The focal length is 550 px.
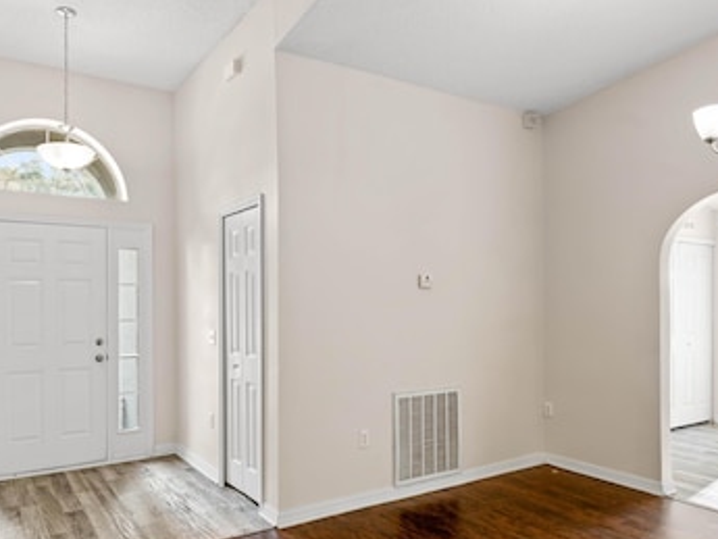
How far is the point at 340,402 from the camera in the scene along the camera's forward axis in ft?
12.4

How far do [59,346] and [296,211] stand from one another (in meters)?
2.48

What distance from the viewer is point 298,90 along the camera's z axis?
3.71 m

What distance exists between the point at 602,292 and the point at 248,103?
10.5 ft

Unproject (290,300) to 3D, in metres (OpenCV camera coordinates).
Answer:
(-0.48, 0.21, 3.58)

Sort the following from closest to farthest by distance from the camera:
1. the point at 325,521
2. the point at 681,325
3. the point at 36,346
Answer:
the point at 325,521 < the point at 36,346 < the point at 681,325

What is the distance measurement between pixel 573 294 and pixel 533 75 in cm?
182

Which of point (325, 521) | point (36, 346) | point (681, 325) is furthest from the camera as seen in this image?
point (681, 325)

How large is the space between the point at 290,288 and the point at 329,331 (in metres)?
0.44

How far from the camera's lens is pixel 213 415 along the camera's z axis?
426 centimetres

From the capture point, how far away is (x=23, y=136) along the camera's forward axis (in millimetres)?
4438

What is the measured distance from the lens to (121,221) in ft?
15.6

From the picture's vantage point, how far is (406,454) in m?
4.14

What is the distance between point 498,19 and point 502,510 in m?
3.27

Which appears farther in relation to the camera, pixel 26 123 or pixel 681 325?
pixel 681 325

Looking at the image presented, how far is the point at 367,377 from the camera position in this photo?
13.0 ft

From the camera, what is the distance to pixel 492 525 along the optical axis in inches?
143

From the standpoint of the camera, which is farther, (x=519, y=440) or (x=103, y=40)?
(x=519, y=440)

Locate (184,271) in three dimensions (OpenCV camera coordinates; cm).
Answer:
(-165, 3, 493)

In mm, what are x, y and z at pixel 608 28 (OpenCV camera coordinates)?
(1596, -1572, 4024)

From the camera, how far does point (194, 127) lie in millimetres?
4744

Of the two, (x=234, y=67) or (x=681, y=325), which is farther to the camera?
(x=681, y=325)

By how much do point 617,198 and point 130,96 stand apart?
4.26m
